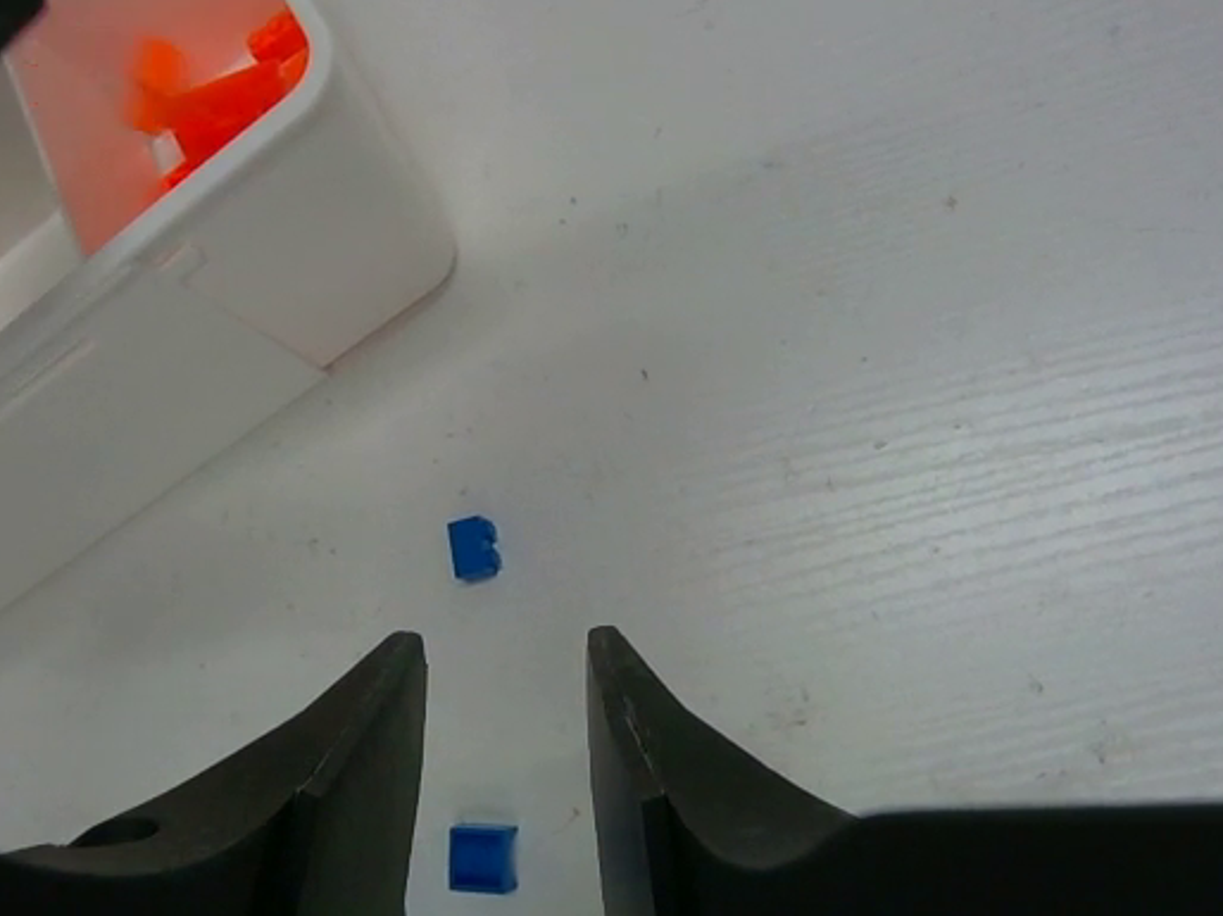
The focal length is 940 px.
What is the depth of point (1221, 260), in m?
0.211
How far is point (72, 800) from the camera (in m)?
0.297
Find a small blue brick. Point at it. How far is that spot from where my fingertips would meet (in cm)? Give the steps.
Where the fingertips would meet: at (504, 649), depth ~ 14.9 cm
Small blue brick: at (481, 867), depth ~ 23.9 cm
Forward = object depth - fingertip depth = 23.9 - 14.9 = 9.0 cm
Right of the fingertips ~ -0.9 cm
Down from the fingertips ~ 6.7 cm
Straight-line distance = sqrt(forward**2 + right**2 + down**2) = sqrt(9.0**2 + (-0.9)**2 + 6.7**2) = 11.3 cm
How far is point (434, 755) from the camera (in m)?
0.257
